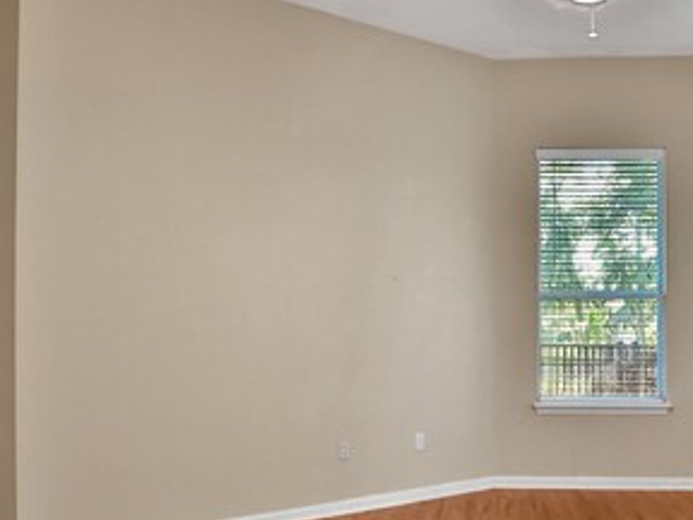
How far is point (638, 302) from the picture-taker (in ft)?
18.1

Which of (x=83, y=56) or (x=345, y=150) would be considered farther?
(x=345, y=150)

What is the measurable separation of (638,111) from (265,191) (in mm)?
2772

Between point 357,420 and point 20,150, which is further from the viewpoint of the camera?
point 357,420

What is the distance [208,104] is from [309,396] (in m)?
1.76

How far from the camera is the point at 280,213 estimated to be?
4679mm

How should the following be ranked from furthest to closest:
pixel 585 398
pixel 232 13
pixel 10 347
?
1. pixel 585 398
2. pixel 232 13
3. pixel 10 347

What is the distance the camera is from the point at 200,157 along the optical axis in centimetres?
442

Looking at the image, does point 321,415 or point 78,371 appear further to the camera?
point 321,415

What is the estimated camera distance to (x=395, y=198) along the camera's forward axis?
5183mm

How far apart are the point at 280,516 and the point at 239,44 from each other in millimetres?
2702

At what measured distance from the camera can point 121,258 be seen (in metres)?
4.10

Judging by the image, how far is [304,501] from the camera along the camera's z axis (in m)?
4.61

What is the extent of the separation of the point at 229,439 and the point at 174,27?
2252 mm

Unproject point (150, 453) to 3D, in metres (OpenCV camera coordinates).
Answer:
(-1.02, 1.02, 4.09)

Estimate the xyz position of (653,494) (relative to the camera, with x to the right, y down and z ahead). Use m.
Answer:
(2.07, 1.59, 5.22)

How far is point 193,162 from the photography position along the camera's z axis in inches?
173

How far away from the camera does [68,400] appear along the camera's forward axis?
3.89 m

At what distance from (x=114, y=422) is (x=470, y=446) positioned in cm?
249

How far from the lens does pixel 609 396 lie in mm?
5465

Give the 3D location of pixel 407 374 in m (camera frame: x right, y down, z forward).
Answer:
(0.40, 0.75, 5.12)

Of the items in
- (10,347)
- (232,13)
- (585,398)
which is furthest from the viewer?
(585,398)

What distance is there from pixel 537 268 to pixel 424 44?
1.71 m
